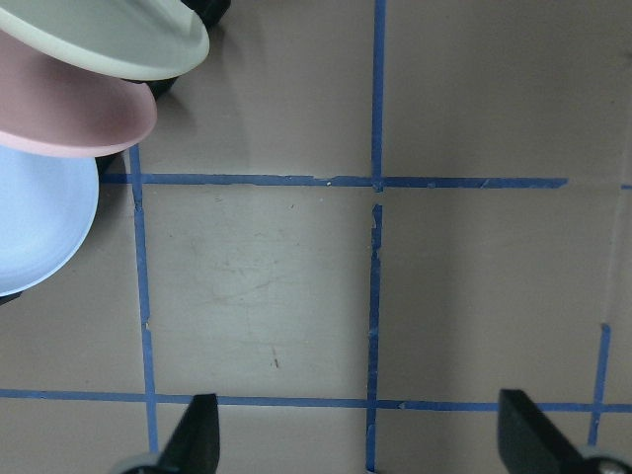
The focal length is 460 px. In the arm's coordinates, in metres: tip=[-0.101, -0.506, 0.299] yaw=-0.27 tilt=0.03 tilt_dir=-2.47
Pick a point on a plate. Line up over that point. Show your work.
Plate: pixel (141, 39)
Spot straight below the gripper: (338, 252)
Error right in the image ≈ -0.135 m
Error up in the image ≈ 0.175 m
Image right, in the arm's axes = (cos(yaw), sin(yaw)) = (cos(-0.27), sin(-0.27)) = (0.964, -0.267)
Image up, in the arm's axes = (-sin(yaw), cos(yaw)) = (0.267, 0.964)
Move = error right × image right + error up × image up = -0.135 × (0.964, -0.267) + 0.175 × (0.267, 0.964) = (-0.083, 0.205) m
Target = tip + move = (-0.101, -0.506) + (-0.083, 0.205) = (-0.184, -0.301) m
Length of the move = √((-0.083)² + 0.205²) = 0.221 m
Already lined up (within 0.02 m)? 0.221 ≥ 0.02, so no
